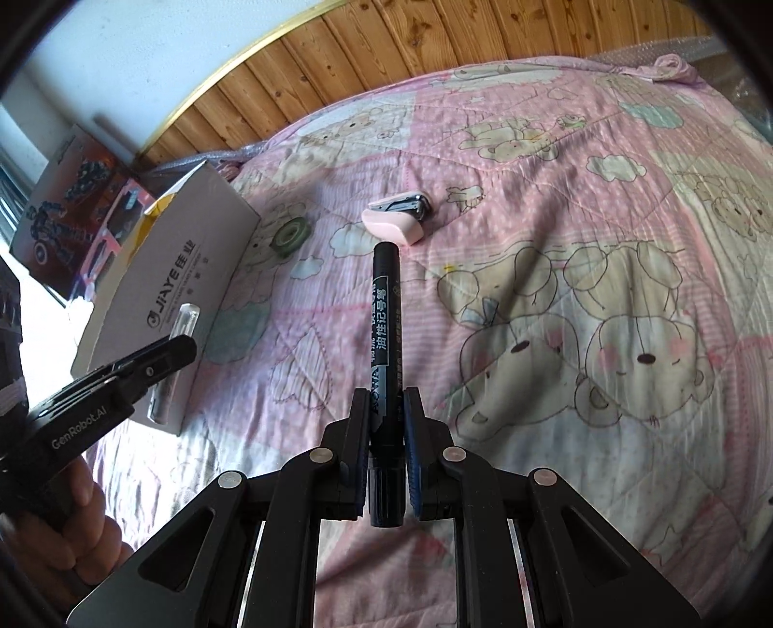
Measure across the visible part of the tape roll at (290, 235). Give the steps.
Physical size ~ 5.0 cm
Edges: (275, 252), (308, 219)
Size in the image = sqrt((308 - 275)**2 + (252 - 219)**2) = 47 px
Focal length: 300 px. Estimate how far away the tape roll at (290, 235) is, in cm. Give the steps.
Distance = focal length * physical size / size in the image = 300 * 5.0 / 47 = 31.9 cm
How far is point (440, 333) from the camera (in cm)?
18.8
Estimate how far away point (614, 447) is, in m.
0.111
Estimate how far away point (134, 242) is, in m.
0.361
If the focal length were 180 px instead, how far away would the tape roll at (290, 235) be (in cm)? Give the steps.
Distance = focal length * physical size / size in the image = 180 * 5.0 / 47 = 19.1 cm
